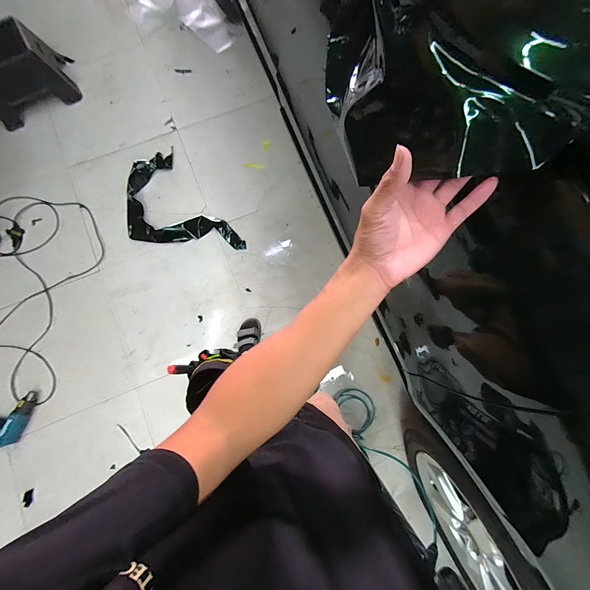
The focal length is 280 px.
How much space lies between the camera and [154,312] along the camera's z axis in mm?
1335

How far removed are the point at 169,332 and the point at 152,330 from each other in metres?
0.080

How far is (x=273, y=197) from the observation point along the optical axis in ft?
4.765

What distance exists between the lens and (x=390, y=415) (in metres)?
1.272

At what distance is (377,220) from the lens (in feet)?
0.802

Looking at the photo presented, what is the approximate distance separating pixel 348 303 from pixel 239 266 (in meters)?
1.158

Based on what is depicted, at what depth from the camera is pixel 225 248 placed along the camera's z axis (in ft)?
4.551

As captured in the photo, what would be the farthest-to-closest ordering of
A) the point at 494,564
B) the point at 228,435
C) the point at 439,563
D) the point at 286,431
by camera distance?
the point at 439,563
the point at 494,564
the point at 286,431
the point at 228,435

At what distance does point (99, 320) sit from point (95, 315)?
0.037 meters

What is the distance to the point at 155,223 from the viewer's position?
53.69 inches

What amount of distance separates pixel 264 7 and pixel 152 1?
4.851 ft

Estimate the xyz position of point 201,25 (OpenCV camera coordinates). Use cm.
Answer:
(-56.7, -163.8, 167.8)

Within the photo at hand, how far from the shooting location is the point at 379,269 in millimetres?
265

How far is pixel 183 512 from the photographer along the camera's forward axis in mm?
201

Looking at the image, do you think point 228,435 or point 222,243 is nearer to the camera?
point 228,435

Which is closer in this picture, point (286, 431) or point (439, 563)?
point (286, 431)

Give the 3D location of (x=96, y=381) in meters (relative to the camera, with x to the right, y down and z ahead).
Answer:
(-0.908, 0.396, 1.261)

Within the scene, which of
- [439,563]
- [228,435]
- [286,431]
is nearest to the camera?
[228,435]

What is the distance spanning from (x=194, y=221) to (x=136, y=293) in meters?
0.456

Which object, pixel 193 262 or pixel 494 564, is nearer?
pixel 494 564

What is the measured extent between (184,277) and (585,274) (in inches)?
53.42

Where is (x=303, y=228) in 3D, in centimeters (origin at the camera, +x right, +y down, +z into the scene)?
(4.2, -34.3, 141.3)

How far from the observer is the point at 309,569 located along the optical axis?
0.738 feet
